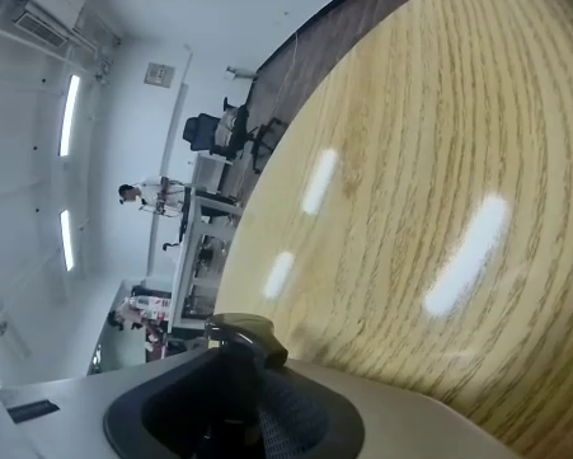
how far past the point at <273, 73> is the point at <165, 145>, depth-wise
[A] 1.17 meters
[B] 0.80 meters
B
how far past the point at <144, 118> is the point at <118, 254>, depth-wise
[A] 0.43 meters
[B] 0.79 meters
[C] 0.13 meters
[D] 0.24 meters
B
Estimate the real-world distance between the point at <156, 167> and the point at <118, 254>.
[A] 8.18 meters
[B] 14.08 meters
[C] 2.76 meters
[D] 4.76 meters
C
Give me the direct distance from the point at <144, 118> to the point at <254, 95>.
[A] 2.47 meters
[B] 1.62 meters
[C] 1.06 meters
A
